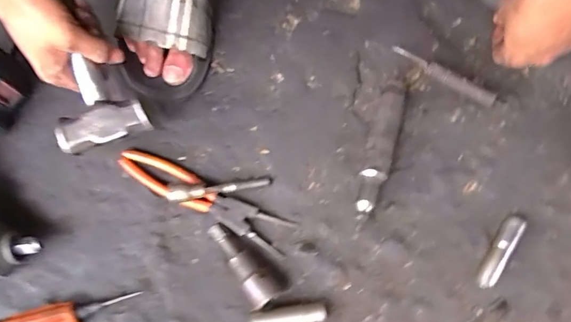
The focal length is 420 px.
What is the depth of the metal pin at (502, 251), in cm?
44.8
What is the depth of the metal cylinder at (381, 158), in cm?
47.2
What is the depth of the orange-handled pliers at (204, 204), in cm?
48.0
